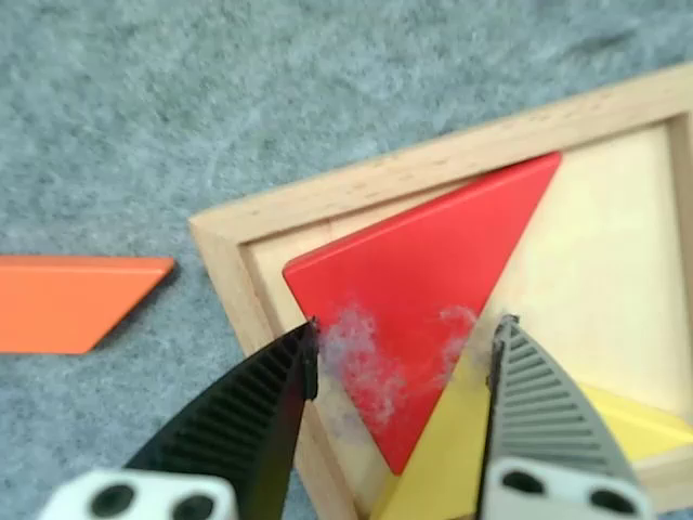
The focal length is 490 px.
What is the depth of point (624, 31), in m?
0.109
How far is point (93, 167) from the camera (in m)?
0.122
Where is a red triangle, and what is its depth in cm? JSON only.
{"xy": [397, 291], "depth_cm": 12.0}
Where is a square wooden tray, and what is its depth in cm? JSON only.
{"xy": [600, 268], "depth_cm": 12.6}
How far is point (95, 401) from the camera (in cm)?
14.5
